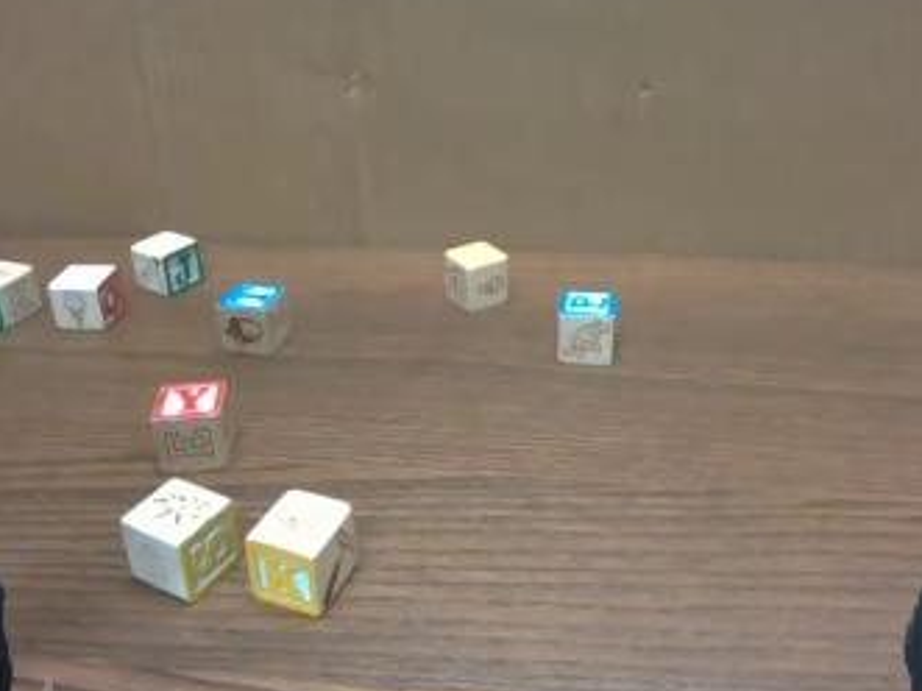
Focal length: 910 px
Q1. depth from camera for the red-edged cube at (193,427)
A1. 404 millimeters

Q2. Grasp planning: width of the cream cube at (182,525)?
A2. 43 millimeters

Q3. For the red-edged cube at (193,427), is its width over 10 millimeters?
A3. Yes

